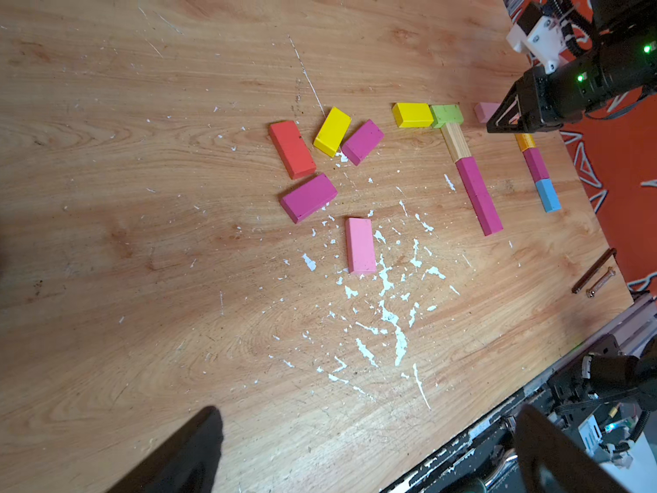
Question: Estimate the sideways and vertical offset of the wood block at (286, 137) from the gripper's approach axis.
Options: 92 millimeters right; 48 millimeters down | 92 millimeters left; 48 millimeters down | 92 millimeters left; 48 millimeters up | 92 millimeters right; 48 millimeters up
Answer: 92 millimeters left; 48 millimeters up

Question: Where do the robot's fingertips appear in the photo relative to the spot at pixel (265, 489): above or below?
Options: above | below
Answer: above

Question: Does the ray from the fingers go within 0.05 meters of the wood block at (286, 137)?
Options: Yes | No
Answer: No

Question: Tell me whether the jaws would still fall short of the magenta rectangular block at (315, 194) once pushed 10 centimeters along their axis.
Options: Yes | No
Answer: Yes

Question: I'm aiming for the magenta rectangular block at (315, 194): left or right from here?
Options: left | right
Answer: left

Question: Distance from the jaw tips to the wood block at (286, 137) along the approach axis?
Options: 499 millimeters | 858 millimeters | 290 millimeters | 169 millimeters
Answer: 290 millimeters

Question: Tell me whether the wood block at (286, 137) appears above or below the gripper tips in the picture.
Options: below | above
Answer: above

